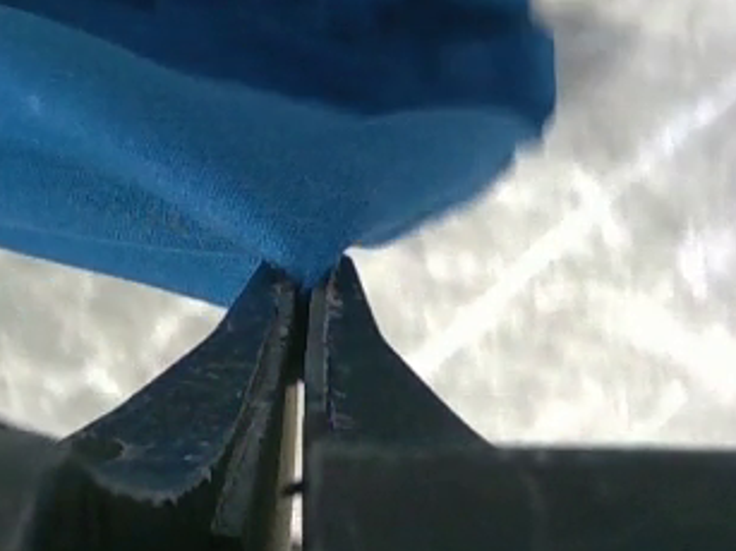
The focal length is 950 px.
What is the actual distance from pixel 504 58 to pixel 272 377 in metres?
0.207

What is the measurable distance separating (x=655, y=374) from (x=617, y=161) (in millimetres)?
87

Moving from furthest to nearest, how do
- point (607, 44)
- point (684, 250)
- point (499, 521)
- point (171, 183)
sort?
1. point (684, 250)
2. point (607, 44)
3. point (171, 183)
4. point (499, 521)

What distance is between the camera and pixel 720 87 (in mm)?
281

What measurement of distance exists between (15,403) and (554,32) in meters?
0.303

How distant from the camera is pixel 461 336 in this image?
0.357m

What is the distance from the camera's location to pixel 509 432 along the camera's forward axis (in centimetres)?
37.8

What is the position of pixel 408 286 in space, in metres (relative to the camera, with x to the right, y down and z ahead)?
(0.015, 0.003, 0.350)

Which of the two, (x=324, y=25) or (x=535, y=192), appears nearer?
(x=324, y=25)

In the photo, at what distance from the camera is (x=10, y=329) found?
415 mm

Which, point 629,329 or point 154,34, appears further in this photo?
point 629,329

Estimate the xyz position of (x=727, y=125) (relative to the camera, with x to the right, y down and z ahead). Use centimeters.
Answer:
(11.0, -4.6, 28.7)

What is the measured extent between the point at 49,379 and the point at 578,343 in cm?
23.5

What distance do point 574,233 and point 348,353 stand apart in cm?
23.1

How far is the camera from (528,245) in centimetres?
32.8

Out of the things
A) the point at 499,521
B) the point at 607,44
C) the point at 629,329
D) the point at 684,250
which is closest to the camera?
the point at 499,521

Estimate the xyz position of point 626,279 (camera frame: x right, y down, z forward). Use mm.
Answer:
(88, 1, 326)

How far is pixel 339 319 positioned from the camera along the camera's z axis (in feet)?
0.373

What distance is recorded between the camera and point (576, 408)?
14.31 inches

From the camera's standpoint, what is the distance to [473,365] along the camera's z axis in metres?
0.364

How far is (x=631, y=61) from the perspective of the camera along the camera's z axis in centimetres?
28.2

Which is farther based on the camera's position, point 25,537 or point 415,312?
point 415,312

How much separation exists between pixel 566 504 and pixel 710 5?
26.6cm
